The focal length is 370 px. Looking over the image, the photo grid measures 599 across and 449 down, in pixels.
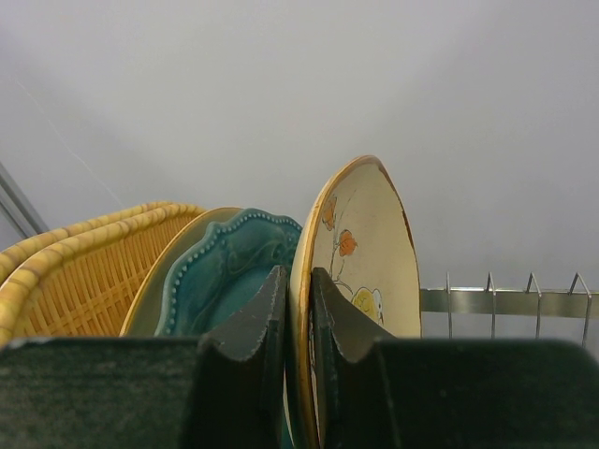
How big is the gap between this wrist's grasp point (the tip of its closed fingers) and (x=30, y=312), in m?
0.114

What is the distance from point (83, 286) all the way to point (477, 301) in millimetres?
282

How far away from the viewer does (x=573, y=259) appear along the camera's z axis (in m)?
0.414

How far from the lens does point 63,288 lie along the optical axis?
171mm

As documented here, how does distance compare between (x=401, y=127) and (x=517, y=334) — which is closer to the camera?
(x=401, y=127)

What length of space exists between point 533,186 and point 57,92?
0.579 m

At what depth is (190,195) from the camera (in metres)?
0.505

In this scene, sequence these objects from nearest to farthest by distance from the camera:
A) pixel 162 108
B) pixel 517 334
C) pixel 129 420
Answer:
pixel 129 420
pixel 162 108
pixel 517 334

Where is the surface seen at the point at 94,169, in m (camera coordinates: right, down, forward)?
(-0.300, -0.085, 0.524)

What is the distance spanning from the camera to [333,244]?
0.181 metres

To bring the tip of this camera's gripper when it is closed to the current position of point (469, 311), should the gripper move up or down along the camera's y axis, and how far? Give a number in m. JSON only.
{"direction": "down", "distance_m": 0.051}

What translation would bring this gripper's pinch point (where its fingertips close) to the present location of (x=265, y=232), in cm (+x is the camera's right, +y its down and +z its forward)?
(-2.2, -1.7, 7.7)

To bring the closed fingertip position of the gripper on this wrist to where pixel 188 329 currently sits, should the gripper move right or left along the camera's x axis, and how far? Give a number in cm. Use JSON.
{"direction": "left", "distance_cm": 4.9}

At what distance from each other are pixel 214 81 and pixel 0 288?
0.321 meters

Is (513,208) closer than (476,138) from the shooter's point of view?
No

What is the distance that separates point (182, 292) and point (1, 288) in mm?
70

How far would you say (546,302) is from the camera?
0.283 m

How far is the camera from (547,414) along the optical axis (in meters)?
0.030

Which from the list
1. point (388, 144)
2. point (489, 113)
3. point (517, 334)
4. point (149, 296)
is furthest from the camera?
point (517, 334)

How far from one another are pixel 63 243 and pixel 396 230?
0.190 m

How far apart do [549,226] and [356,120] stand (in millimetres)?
244

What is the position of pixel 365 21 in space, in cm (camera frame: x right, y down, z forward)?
(5.8, -19.2, 33.8)

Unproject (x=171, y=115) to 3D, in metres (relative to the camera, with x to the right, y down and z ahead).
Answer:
(-0.160, -0.137, 0.444)

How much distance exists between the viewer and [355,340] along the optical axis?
76mm

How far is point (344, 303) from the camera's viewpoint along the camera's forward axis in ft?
0.336

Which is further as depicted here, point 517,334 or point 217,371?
point 517,334

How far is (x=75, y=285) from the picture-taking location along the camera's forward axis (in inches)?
7.02
